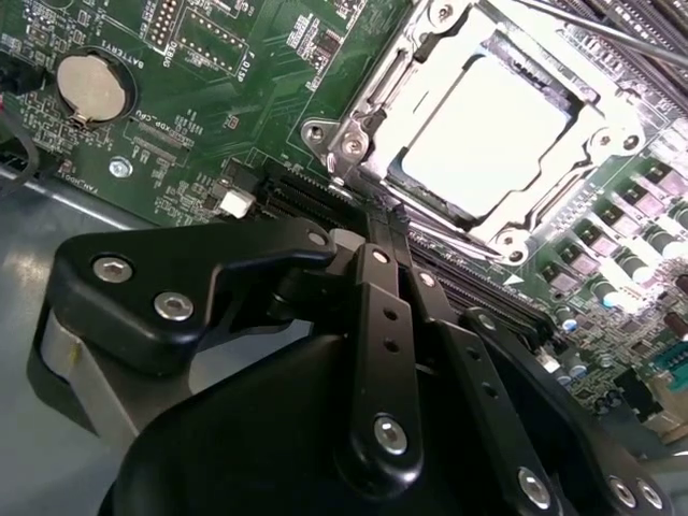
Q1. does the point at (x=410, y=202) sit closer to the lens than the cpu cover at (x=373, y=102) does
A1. no

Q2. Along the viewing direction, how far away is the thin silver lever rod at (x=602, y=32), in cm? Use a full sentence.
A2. Relative to the camera, the thin silver lever rod at (x=602, y=32) sits at a depth of 12.6 cm.

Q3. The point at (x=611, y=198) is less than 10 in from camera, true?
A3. yes

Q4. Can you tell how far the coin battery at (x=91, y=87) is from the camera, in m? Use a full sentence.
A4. From the viewpoint of this photo, the coin battery at (x=91, y=87) is 0.129 m away.

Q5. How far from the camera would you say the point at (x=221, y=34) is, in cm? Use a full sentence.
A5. The distance from the camera to the point at (x=221, y=34) is 12.7 cm.

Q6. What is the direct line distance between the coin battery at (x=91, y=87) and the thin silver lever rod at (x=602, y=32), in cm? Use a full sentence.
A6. distance from the coin battery at (x=91, y=87) to the thin silver lever rod at (x=602, y=32) is roughly 15.5 cm

